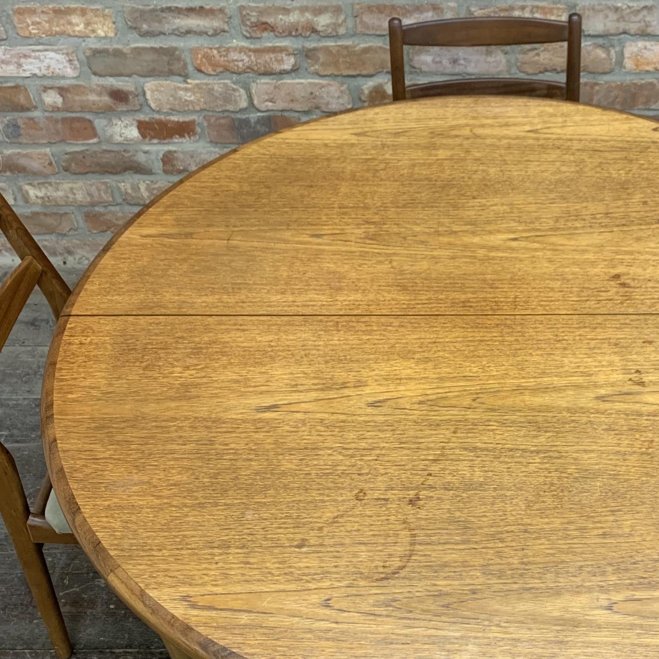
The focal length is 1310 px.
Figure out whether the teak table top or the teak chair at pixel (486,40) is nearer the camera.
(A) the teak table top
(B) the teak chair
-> A
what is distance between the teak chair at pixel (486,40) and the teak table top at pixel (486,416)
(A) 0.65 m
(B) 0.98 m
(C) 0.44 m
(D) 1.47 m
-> B
